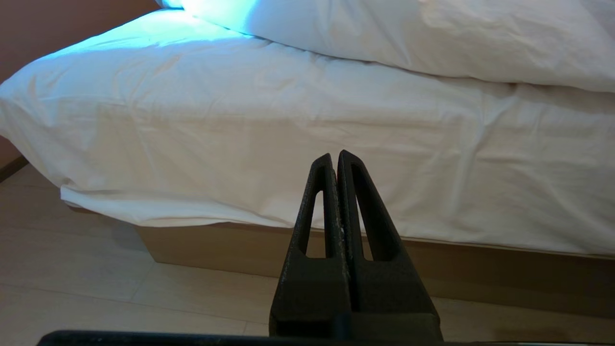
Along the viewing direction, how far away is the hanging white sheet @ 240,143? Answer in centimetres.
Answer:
53.5
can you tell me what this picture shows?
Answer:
a black robot gripper is pointing toward a bed with white bedding that sits on a brown base over a pale floor.
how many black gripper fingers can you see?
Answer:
there are two black gripper fingers.
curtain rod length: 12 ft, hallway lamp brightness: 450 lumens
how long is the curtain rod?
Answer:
the curtain rod is 12 ft long.
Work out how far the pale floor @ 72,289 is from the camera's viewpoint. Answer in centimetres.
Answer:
89.3
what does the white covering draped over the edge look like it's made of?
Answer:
fabric, maybe cotton
